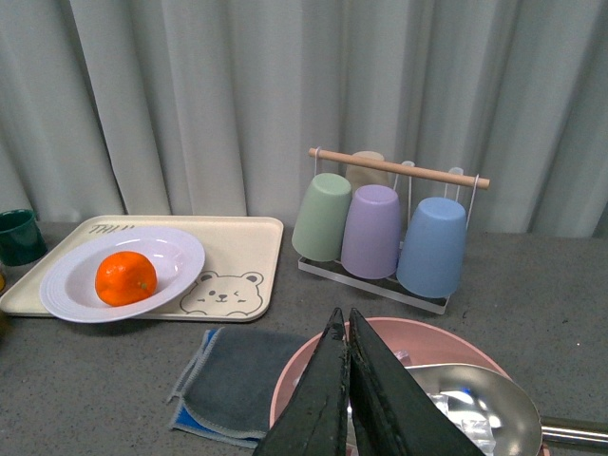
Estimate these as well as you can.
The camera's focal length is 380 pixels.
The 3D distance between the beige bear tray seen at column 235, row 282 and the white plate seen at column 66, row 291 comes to 232 millimetres.
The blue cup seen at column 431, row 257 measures 71 millimetres across.
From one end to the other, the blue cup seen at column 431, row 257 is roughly 124 millimetres.
